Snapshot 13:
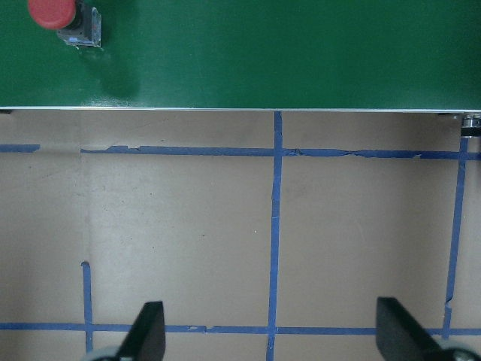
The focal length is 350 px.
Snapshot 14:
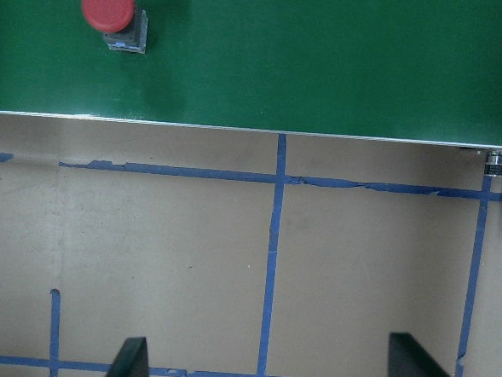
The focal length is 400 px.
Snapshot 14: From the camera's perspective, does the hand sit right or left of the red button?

right

